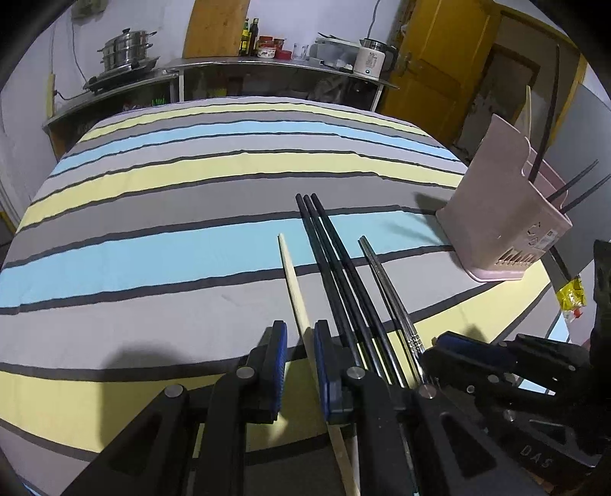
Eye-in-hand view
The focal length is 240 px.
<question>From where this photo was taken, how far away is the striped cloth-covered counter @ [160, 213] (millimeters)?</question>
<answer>159 mm.</answer>
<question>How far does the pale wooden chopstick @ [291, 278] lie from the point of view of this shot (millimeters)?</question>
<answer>148 mm.</answer>
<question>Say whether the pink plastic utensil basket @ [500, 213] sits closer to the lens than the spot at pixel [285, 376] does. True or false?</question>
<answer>False.</answer>
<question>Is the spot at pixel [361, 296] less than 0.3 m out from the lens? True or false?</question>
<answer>True.</answer>
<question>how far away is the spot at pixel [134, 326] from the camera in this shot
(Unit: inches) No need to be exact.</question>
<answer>4 in.</answer>
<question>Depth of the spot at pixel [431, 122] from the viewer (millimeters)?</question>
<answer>1322 mm.</answer>
